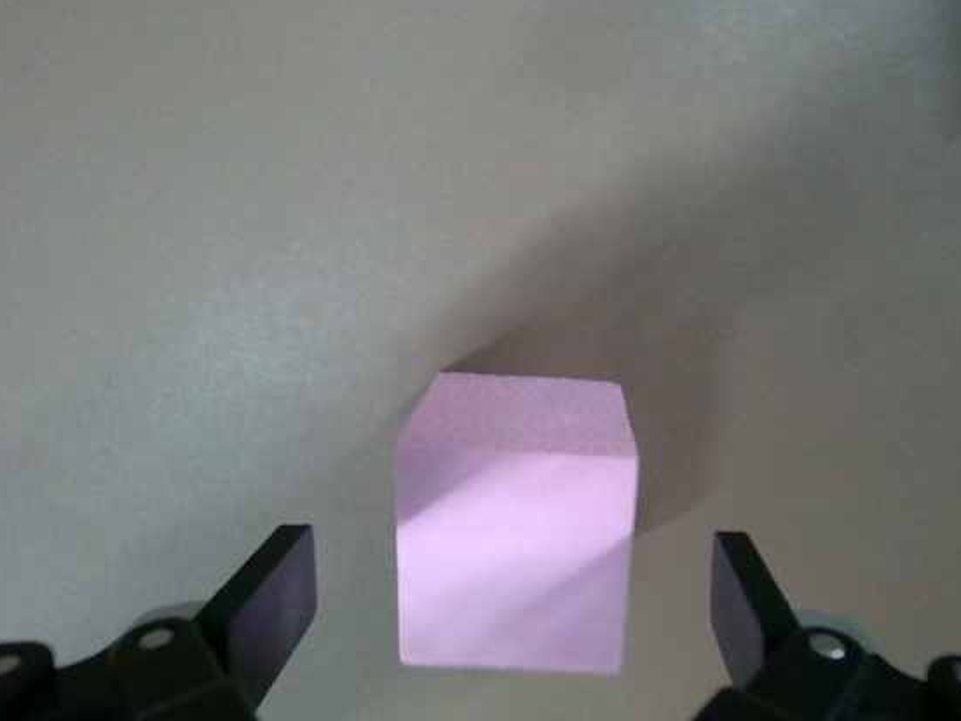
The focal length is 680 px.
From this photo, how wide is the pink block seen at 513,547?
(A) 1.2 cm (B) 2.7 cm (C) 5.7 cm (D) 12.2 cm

(C)

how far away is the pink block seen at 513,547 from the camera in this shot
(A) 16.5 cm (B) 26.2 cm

(A)

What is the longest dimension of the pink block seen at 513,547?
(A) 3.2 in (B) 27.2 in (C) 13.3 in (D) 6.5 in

(A)

